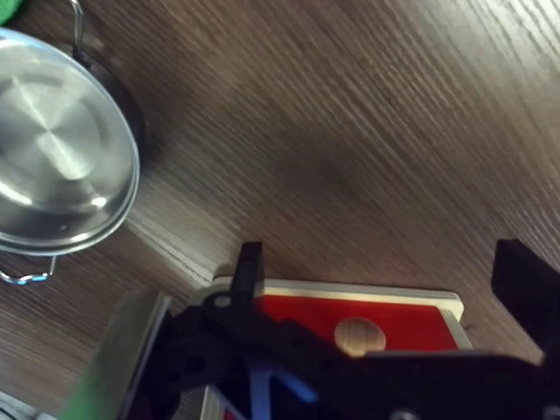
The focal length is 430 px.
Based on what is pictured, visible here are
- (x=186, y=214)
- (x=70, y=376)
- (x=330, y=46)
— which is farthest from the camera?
(x=70, y=376)

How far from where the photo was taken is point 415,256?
0.245m

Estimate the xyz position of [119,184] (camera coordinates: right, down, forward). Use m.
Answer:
(-0.079, -0.013, 0.220)

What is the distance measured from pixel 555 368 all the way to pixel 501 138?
159 millimetres

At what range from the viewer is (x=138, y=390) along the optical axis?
84 millimetres

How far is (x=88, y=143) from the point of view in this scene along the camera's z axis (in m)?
0.217

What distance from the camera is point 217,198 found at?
9.07 inches

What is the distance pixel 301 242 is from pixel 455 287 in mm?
101

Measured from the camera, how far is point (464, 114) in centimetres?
20.4

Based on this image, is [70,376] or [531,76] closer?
[531,76]

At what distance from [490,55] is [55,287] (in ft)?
0.873

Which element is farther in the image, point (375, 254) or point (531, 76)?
point (375, 254)

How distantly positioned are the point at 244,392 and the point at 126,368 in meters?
0.028

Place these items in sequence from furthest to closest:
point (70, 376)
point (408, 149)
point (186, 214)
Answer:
1. point (70, 376)
2. point (186, 214)
3. point (408, 149)

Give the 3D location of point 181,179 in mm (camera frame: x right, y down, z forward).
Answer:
(-51, -16, 226)

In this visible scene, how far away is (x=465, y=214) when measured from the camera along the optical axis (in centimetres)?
23.1

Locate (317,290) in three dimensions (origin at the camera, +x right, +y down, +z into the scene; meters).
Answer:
(0.022, 0.047, 0.249)

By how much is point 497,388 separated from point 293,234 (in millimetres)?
163

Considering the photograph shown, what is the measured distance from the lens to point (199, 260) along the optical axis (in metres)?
0.250

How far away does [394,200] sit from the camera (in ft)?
0.747

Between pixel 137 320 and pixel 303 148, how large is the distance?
133 millimetres

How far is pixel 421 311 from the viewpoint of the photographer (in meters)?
0.242
